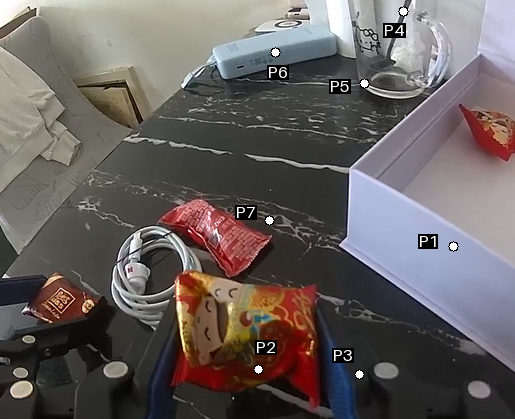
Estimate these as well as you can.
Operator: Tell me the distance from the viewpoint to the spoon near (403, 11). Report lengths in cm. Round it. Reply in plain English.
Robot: The camera is 22 cm from the spoon near (403, 11).
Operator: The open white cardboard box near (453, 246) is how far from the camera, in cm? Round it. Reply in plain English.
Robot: 12 cm.
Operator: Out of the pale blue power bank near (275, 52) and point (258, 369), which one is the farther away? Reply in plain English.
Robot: The pale blue power bank near (275, 52) is the farther one.
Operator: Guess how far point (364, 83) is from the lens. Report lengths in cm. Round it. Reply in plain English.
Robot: Maybe 30 cm.
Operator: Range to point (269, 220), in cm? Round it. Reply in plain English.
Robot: Roughly 21 cm.
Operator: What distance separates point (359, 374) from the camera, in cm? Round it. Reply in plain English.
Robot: Looks like 7 cm.
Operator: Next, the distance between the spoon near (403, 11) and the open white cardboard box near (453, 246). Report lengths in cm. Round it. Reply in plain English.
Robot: Best guess: 21 cm.
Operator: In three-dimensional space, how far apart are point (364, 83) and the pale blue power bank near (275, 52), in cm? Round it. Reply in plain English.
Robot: roughly 12 cm
